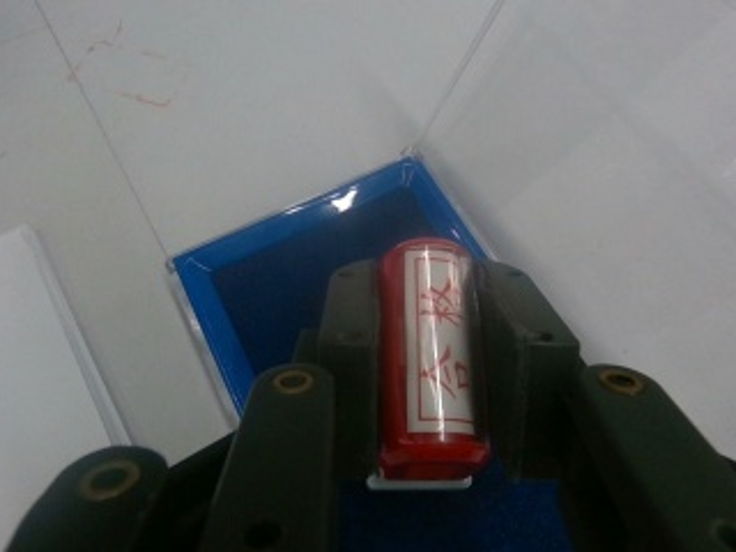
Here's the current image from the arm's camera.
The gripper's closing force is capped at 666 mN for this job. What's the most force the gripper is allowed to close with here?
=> The closing force is capped at 666 mN.
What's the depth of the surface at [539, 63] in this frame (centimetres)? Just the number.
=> 20.6
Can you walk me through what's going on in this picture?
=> A dark gripper is holding a small red cylinder with a white label bearing red Chinese characters. Below it is a blue, square, shallow container with a clear edge, resting on a pale surface with a few faint reddish marks. Part of a white flat object shows at the left.
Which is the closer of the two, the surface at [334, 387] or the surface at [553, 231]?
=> surface at [334, 387]
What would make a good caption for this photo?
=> A gripper holds a labelled red cylinder above a blue square container.
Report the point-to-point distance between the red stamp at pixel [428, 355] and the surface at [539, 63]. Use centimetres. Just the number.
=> 17.1
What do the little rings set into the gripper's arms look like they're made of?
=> Brass-coloured metal
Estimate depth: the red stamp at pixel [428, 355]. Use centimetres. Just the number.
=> 8.4
